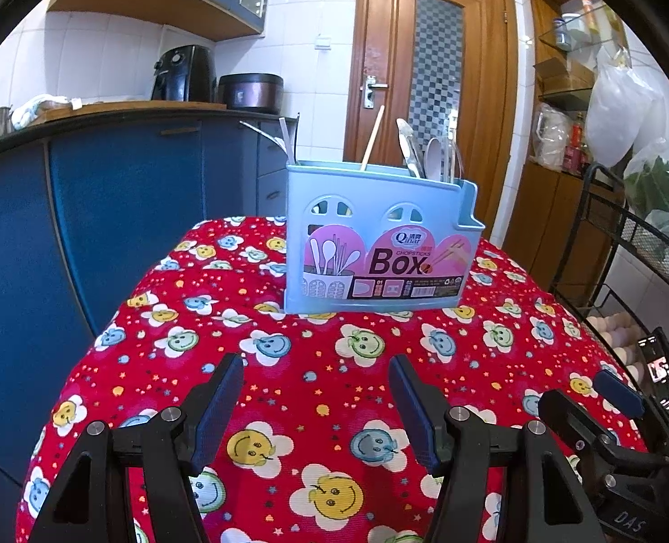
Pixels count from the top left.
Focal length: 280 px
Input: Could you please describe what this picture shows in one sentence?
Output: A light blue utensil box holding cutlery stands on a red tablecloth patterned with smiling flowers in a kitchen, with black gripper parts in the foreground, blue cabinets on the left and a wooden door behind.
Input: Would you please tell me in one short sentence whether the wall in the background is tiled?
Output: Yes, the wall is covered with white tiles.
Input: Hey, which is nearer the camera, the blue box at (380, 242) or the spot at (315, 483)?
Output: spot at (315, 483)
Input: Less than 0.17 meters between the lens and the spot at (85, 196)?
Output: No.
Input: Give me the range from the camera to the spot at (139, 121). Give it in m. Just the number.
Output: 0.413
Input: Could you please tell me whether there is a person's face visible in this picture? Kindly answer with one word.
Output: No
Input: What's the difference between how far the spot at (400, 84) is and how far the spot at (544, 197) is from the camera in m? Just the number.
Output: 0.230
